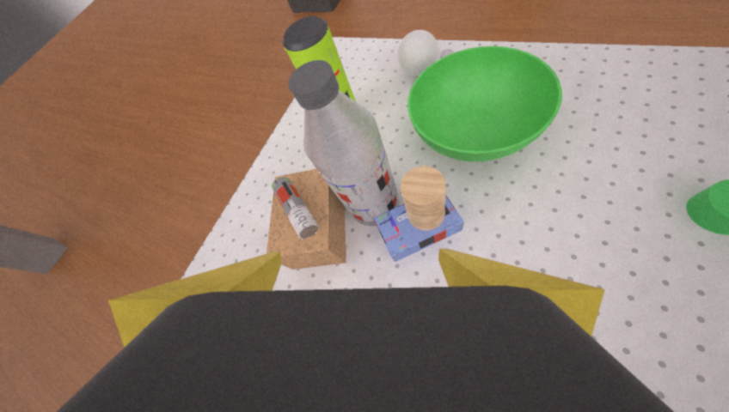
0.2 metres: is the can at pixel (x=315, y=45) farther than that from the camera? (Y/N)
Y

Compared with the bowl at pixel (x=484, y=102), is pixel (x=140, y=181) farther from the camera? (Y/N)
Y

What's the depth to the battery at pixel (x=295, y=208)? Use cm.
25.9 centimetres

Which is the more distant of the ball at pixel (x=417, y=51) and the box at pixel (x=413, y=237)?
the ball

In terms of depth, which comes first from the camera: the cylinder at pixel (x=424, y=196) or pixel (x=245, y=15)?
the cylinder at pixel (x=424, y=196)

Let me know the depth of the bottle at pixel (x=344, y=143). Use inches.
7.6 inches

